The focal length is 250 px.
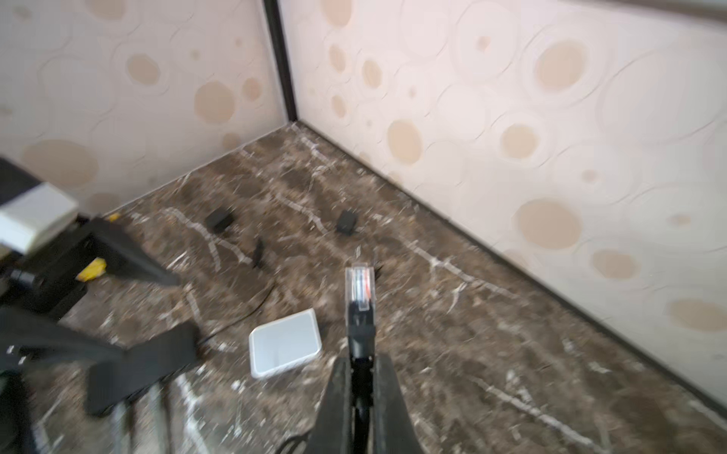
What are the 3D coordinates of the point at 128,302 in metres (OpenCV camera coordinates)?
(-0.427, 0.132, 0.460)

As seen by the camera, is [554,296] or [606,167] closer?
[606,167]

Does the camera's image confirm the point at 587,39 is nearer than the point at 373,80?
Yes

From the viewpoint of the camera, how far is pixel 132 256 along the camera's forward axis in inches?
9.52

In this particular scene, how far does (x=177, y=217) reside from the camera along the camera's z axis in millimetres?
579

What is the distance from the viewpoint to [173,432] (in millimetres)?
354

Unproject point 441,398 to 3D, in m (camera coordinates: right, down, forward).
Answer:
(0.118, 0.247, 0.387)

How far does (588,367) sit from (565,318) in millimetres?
76

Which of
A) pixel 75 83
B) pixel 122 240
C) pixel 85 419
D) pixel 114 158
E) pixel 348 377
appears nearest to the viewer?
pixel 348 377

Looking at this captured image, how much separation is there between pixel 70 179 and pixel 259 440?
64.9cm

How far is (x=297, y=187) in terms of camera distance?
644mm

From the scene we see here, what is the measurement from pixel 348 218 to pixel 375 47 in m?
0.338

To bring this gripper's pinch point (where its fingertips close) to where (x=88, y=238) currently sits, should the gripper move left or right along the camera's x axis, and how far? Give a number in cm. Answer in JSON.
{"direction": "left", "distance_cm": 24.6}

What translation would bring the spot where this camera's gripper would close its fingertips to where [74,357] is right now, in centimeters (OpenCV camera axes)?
(-23.2, 4.9, 10.9)

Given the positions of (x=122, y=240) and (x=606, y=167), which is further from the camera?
(x=606, y=167)

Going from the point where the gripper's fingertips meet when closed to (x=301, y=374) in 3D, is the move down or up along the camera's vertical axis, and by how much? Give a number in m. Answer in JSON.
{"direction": "down", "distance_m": 0.171}

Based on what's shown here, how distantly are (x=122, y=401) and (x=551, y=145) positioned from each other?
72.9 cm

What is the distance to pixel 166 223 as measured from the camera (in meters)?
0.568

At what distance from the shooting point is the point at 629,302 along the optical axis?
435 millimetres

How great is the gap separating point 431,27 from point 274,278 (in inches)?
19.99

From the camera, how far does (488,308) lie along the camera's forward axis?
47.2 cm

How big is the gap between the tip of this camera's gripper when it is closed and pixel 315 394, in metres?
0.356

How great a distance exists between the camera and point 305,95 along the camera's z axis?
0.777m

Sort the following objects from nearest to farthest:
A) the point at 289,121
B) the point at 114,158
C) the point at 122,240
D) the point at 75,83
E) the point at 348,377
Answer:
1. the point at 348,377
2. the point at 122,240
3. the point at 75,83
4. the point at 114,158
5. the point at 289,121

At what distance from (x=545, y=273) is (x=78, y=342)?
67.4 cm

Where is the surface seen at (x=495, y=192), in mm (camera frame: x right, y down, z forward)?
(263, -61, 509)

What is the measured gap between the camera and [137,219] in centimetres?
57.2
